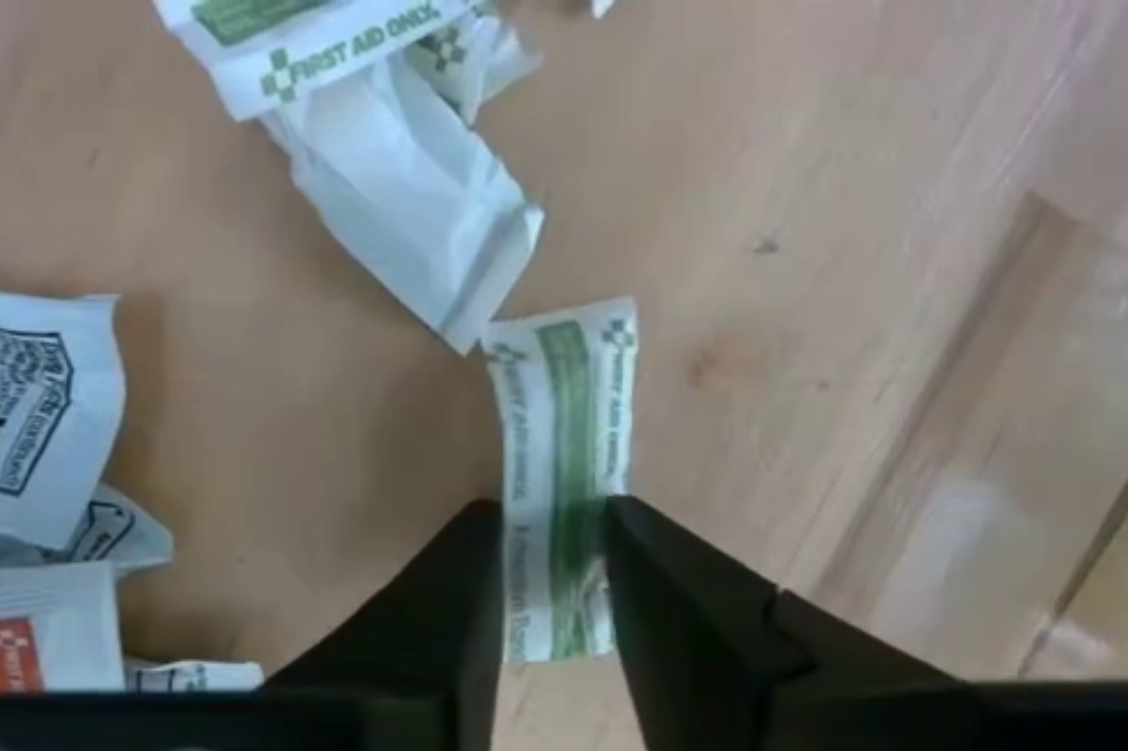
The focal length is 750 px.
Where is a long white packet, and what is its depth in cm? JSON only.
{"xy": [10, 630], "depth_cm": 7.9}
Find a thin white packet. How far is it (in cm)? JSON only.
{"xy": [414, 194], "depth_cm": 8.4}
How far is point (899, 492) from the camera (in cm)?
11.5
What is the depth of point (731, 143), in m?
0.100
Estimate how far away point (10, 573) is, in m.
0.079
